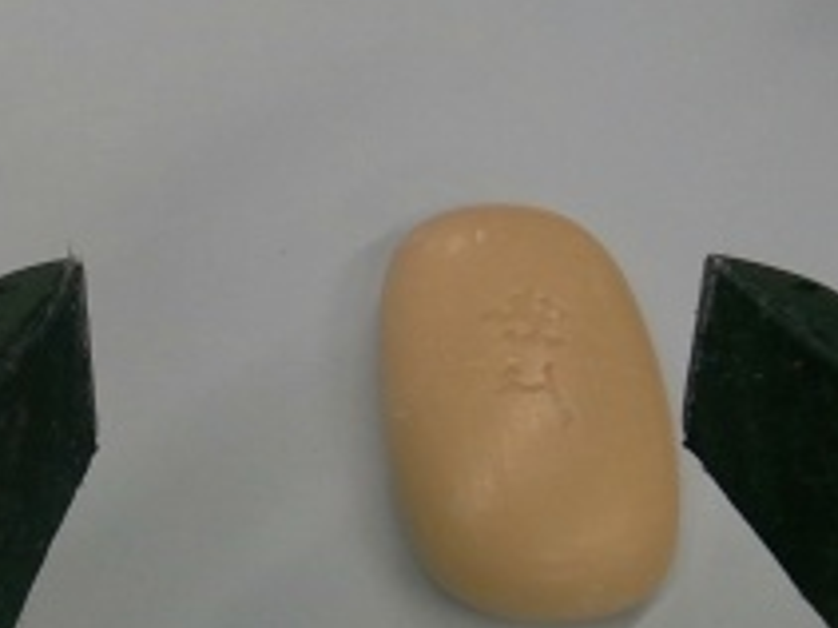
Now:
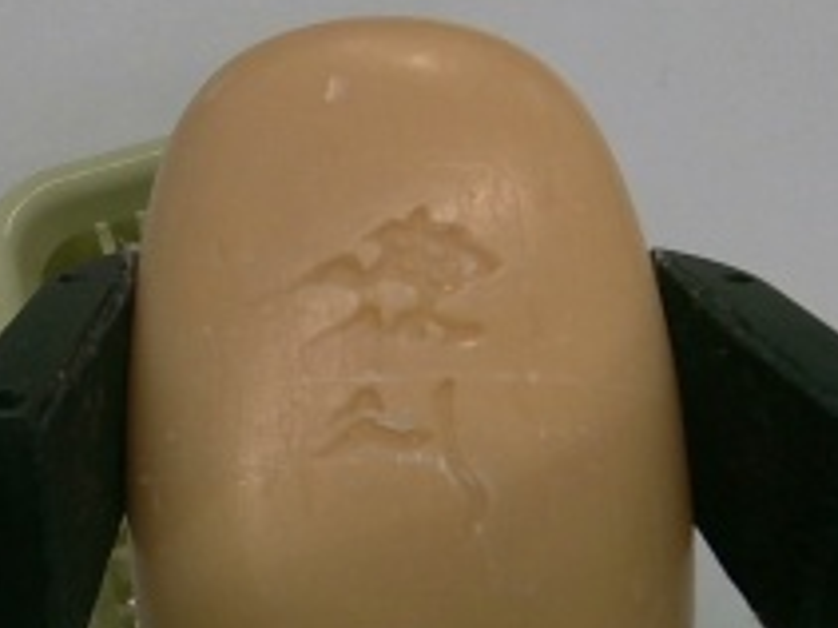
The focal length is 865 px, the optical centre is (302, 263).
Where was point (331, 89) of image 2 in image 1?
moved
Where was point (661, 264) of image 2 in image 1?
on the gripper
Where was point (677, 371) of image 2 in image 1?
on the gripper
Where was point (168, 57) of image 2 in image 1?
out of view
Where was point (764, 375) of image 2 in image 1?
on the gripper
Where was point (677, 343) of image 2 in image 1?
on the gripper
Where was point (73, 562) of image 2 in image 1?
on the gripper
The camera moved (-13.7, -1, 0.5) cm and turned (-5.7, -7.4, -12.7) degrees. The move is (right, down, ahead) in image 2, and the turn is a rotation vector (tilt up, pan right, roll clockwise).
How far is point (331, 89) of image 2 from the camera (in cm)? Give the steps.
Same point in image 1: it moved, so can't triangulate
Estimated depth ~ 8.9 cm
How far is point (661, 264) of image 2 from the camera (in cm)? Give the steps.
Same point in image 1: it moves with the camera, so can't triangulate
Estimated depth ~ 9.3 cm
